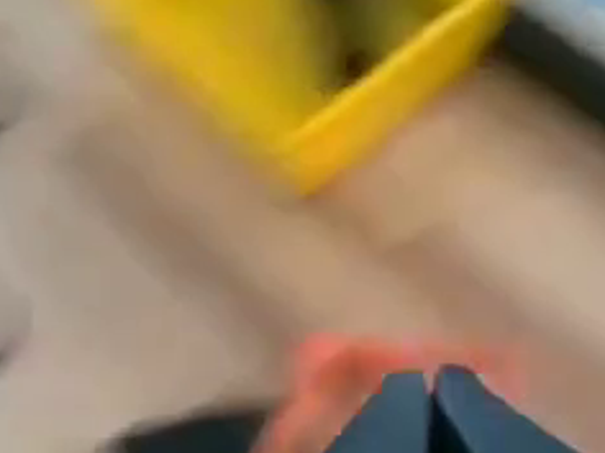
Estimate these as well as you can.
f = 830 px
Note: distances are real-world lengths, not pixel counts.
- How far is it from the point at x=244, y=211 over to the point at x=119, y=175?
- It comes to 0.05 m.
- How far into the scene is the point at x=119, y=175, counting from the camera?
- Estimated at 0.30 m.
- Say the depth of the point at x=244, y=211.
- The point at x=244, y=211 sits about 0.29 m away.
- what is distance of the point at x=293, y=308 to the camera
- About 0.27 m from the camera.
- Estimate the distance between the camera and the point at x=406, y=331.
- That's 0.27 m.
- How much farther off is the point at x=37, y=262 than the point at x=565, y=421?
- Close to 0.04 m.
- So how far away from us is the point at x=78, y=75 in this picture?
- About 0.33 m.
